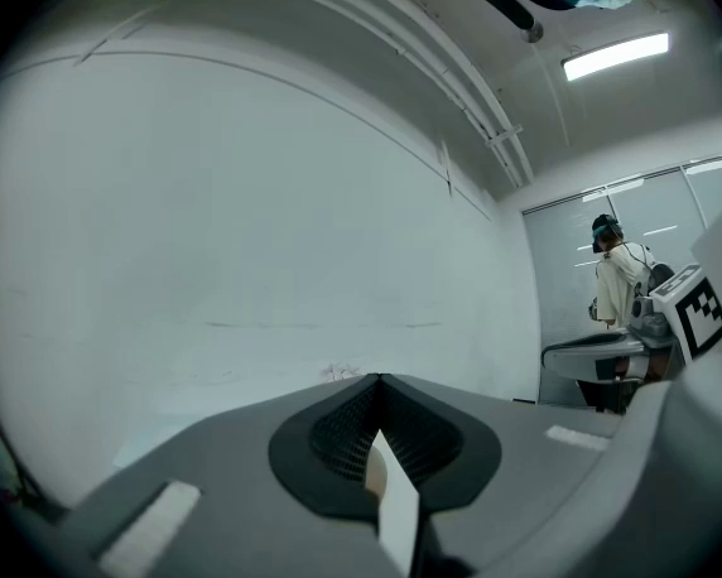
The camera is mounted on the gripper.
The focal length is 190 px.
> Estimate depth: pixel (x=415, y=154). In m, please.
1.037 metres.
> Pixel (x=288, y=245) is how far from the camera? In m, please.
0.569 metres.
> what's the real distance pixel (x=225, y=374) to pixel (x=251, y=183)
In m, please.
0.559 metres.
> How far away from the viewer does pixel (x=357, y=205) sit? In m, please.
0.736 metres.
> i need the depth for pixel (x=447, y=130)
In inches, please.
59.2 inches.
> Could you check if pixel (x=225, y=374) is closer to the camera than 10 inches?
No.
